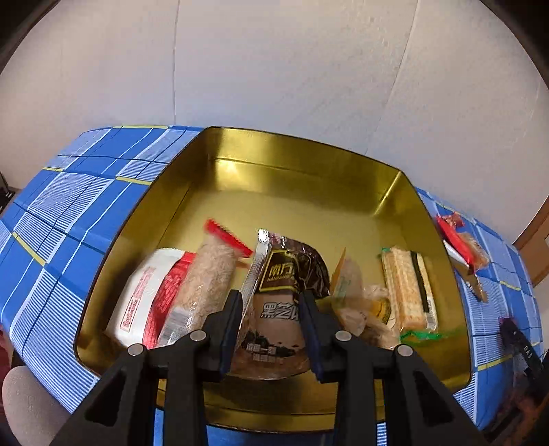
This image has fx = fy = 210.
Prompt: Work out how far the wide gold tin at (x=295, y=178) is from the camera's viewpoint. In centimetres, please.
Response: 26.8

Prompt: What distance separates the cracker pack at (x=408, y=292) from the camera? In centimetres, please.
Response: 15.8

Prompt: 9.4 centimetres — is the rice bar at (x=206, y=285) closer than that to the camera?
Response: No.

